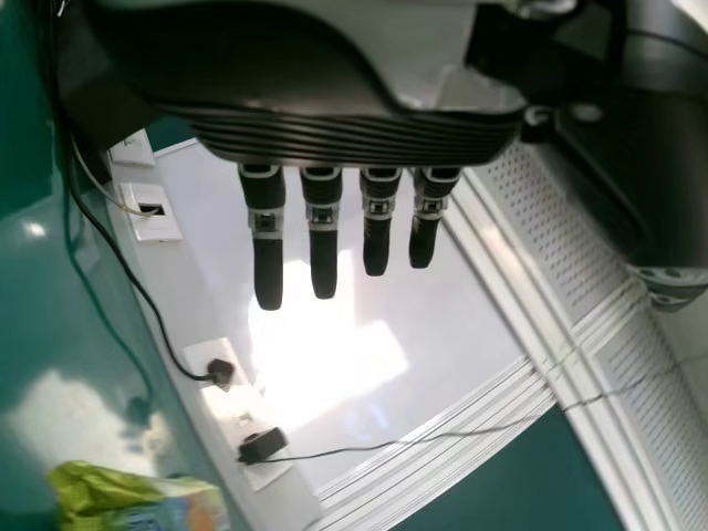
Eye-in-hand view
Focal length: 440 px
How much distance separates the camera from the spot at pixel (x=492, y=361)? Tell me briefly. About 74.5 cm.
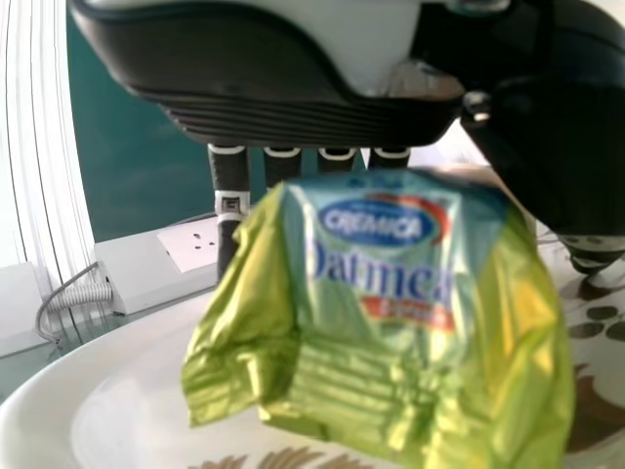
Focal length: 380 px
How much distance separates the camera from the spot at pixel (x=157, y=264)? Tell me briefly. About 45.3 cm.
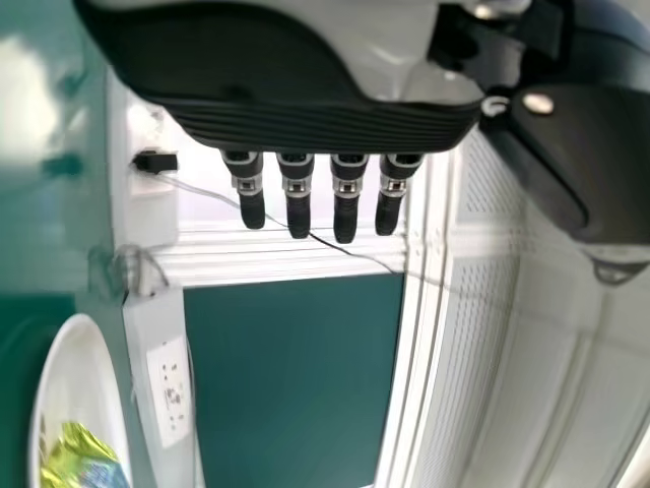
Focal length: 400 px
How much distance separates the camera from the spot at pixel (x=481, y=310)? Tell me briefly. About 99.2 cm.
